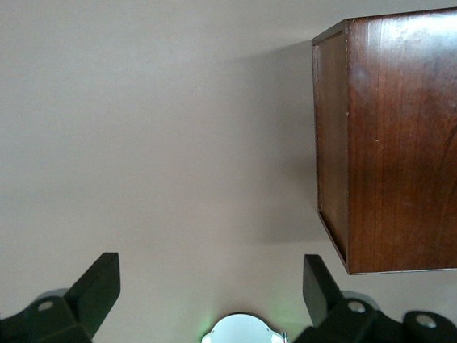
(1) How far in the gripper's pointing direction does the box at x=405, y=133 lie beyond the fingertips?
Solution: 236 millimetres
(2) Please report the left/right offset of the box from the gripper.
Solution: right by 231 millimetres
(3) In the gripper's own coordinates, how far up or down is the box from its approach axis?
Solution: up by 66 millimetres
